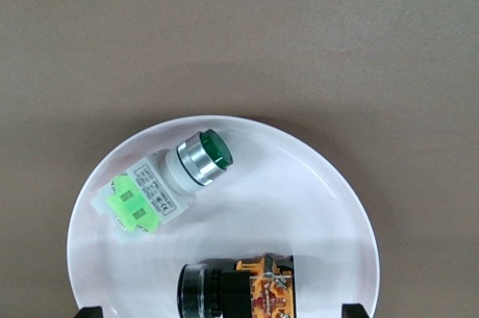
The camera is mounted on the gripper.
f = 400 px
Measured end to end, the green component seen at (132,208) is approximately 1.3 in.
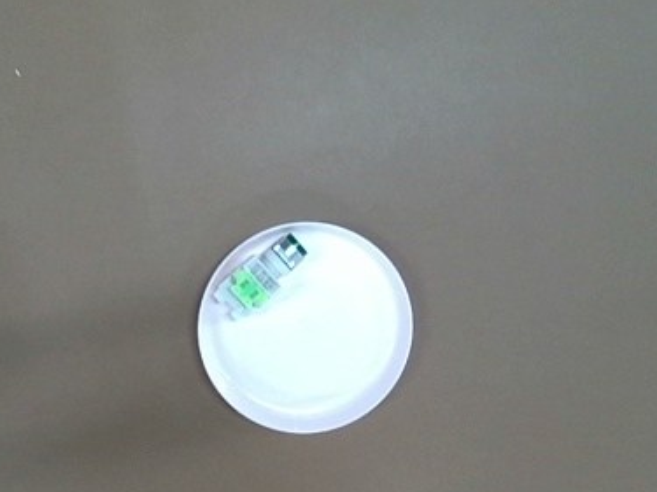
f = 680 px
Measured end to end, the small green-and-silver component is approximately 3.0 in.
